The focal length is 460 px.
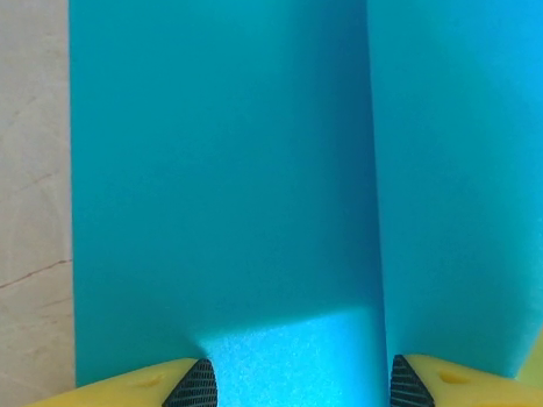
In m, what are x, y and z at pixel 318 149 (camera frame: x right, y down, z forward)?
(0.008, -0.010, 0.082)

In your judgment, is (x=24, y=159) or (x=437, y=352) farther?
(x=437, y=352)

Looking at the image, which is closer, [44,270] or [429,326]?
[44,270]

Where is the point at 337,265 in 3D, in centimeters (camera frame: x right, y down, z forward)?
(1.3, 1.2, 9.1)

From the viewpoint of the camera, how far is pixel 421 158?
8.7 cm

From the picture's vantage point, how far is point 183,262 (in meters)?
0.080

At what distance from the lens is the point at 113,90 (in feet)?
0.221

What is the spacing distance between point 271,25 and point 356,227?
41 mm

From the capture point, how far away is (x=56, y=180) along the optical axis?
6.9 cm

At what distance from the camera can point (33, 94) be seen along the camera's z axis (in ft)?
0.209

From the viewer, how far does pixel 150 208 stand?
0.247 feet

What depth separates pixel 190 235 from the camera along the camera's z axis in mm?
79

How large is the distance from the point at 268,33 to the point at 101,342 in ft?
0.193

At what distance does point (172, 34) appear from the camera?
0.222 ft

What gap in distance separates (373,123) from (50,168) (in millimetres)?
54

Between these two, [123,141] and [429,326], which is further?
[429,326]

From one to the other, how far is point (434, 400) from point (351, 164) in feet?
0.139

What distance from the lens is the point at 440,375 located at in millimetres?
77

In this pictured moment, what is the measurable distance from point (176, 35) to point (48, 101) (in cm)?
2.0

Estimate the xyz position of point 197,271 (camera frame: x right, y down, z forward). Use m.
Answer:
(-0.013, 0.012, 0.081)
